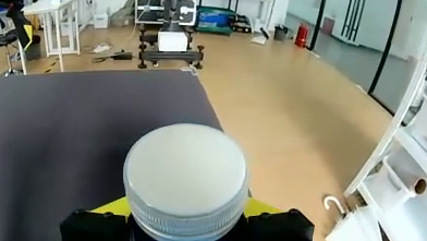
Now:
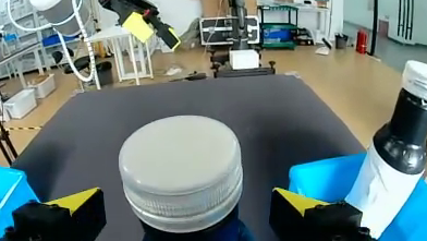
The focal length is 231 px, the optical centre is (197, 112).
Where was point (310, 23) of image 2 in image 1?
[251, 11]
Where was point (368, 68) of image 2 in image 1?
[305, 62]
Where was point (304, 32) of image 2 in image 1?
[243, 19]
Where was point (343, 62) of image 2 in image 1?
[279, 54]
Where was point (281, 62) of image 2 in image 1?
[212, 47]
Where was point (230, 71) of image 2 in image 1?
[156, 52]
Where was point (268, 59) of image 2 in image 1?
[198, 43]
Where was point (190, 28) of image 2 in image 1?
[126, 5]
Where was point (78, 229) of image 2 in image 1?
on the gripper
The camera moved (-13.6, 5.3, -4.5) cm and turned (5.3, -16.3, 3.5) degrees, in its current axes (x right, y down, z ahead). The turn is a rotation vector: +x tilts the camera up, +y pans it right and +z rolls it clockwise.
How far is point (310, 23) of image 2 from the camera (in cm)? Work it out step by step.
Match in image 1: (251, 11)
Lens distortion: too large to triangulate
Depth ≈ 397.6 cm
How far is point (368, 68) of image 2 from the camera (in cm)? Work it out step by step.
Match in image 1: (305, 62)
Lens distortion: too large to triangulate
Depth ≈ 277.3 cm
